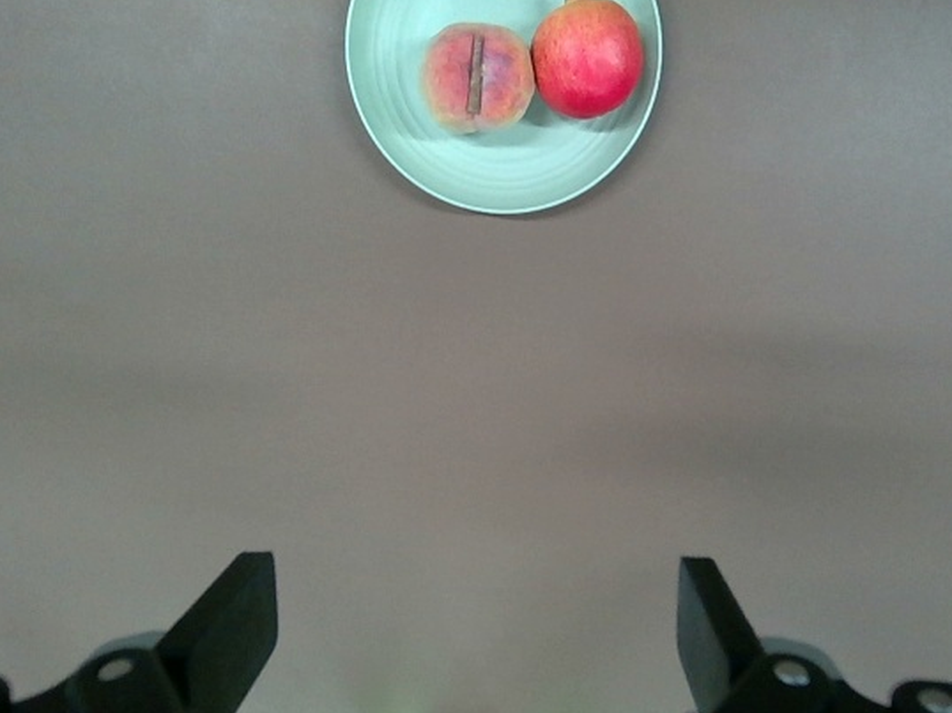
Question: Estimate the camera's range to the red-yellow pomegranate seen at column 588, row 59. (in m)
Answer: 0.449

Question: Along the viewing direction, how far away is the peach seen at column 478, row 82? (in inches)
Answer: 17.7

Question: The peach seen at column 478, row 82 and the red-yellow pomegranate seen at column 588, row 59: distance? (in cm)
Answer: 7.4

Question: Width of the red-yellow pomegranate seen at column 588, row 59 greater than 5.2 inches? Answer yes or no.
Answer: no

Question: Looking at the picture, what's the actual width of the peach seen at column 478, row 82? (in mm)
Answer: 75

